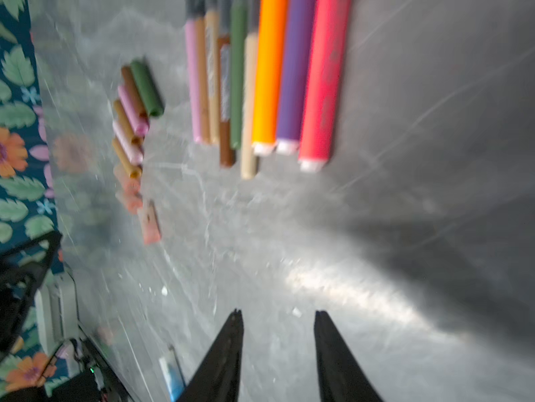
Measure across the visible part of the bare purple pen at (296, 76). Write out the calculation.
Physical span ≈ 1.3 cm
Edges: (282, 75), (306, 78)
Span in pixels = √((306 − 282)² + (78 − 75)²) = 24 px
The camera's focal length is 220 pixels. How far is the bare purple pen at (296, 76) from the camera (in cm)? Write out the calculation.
Distance = focal length × physical span ÷ span in pixels = 220 × 1.3 ÷ 24 = 11.9 cm
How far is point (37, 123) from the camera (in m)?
0.552
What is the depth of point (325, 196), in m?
0.129
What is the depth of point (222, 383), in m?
0.063
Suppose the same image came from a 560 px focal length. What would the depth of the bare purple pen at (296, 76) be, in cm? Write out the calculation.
Distance = focal length × physical span ÷ span in pixels = 560 × 1.3 ÷ 24 = 30.3 cm
